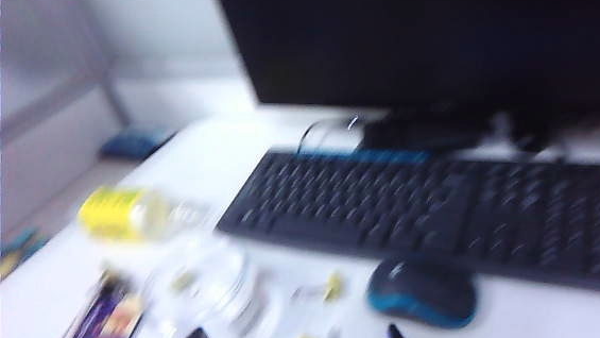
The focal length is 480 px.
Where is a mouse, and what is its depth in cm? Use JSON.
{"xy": [428, 291], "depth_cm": 40.2}
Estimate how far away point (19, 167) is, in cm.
83.0
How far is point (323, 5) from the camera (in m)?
0.514
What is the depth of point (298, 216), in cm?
54.1
